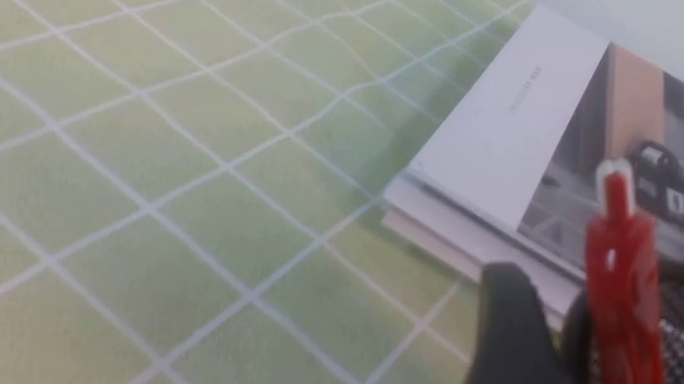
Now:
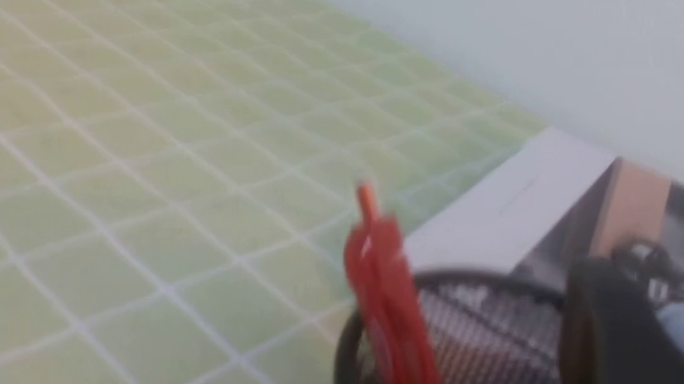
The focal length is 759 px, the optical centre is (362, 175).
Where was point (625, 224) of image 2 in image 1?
[631, 123]
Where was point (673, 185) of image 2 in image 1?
[665, 77]
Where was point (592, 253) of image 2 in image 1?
[610, 162]
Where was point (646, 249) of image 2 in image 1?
[656, 153]
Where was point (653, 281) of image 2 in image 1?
[669, 191]
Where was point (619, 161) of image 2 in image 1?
[612, 48]
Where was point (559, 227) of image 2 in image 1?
[572, 128]
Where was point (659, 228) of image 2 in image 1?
[662, 127]
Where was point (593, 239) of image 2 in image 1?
[606, 143]
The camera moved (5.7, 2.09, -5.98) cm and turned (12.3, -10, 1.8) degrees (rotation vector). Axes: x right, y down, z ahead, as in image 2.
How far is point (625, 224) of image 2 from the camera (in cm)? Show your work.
Same point in image 1: (631, 123)
Lens distortion: small
Without the rotation = (631, 123) rotated by (-12.3, 10, -1.8) degrees = (796, 278)
Parallax in x = 796 - 625 = 171 px
Pixels from centre = 796 - 362 = 434 px
Depth = (focal length * move right - pixels from centre * move ahead) / parallax = (759 * 5.7 - 434 * (-5.98)) / 171 = (4326.3 - (-2595.32)) / 171 = 6921.62 / 171 = 40.5 cm
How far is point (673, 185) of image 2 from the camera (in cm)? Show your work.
Same point in image 1: (665, 77)
Lens distortion: small
Without the rotation = (665, 77) rotated by (-12.3, 10, -1.8) degrees = (829, 227)
Parallax in x = 829 - 673 = 156 px
Pixels from centre = 829 - 362 = 467 px
Depth = (focal length * move right - pixels from centre * move ahead) / parallax = (759 * 5.7 - 467 * (-5.98)) / 156 = (4326.3 - (-2792.66)) / 156 = 7118.96 / 156 = 45.6 cm
